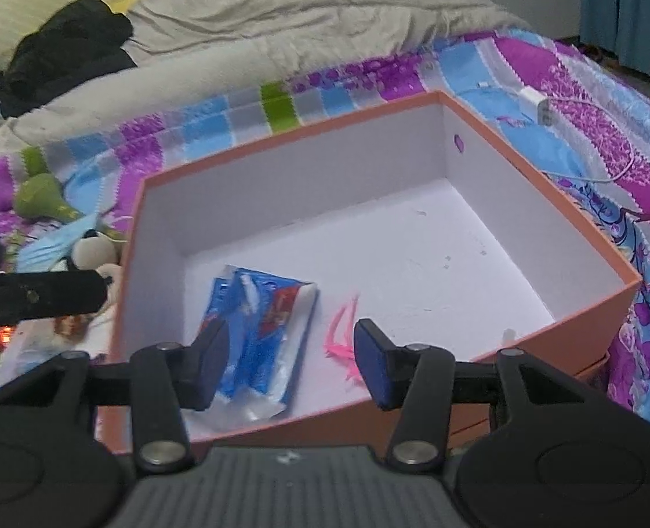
Input: Estimate how far the panda plush at pixel (90, 250) lies from the blue tissue pack at pixel (261, 326) in the physical scene.
1: 12 cm 2: 6 cm 3: 26 cm
Output: 3
Input: Check whether the distance from the camera to the open orange box at pixel (545, 192) is below 50 cm.
1: Yes 2: No
Output: 1
Input: What depth does the camera see the white charger at pixel (539, 105) at?
1: 27 cm 2: 54 cm
Output: 2
Input: Tell me how far into the scene the blue tissue pack at pixel (261, 326) sits, measured from the camera.
1: 71 cm 2: 35 cm
Output: 2
Input: Depth estimate for the panda plush at pixel (90, 250), please.
1: 23 cm 2: 46 cm
Output: 2
